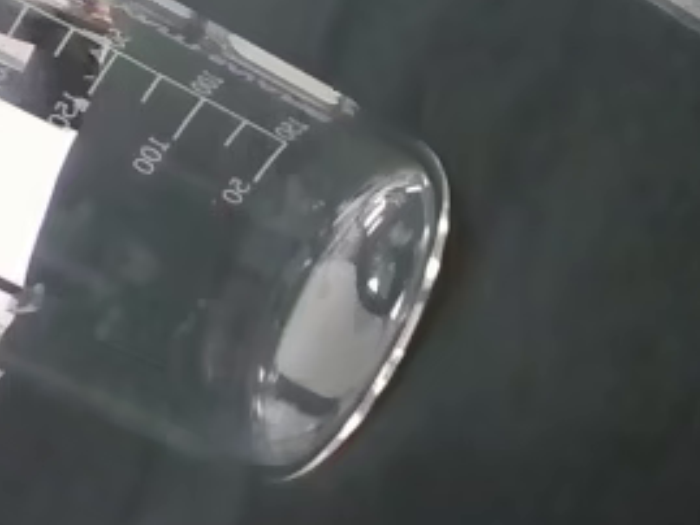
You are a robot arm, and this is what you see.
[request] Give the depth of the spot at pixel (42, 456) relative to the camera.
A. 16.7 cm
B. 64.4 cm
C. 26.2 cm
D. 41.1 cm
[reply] D.
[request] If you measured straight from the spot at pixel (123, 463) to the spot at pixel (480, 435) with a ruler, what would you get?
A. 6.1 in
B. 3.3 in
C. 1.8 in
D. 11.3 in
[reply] A.
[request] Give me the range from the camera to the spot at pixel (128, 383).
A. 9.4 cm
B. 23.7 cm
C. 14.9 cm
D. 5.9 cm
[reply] B.
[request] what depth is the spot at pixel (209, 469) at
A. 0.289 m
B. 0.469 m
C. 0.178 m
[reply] A.
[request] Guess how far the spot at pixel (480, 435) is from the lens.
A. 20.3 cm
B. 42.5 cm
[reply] A.
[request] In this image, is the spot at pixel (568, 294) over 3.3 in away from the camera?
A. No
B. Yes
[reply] B.
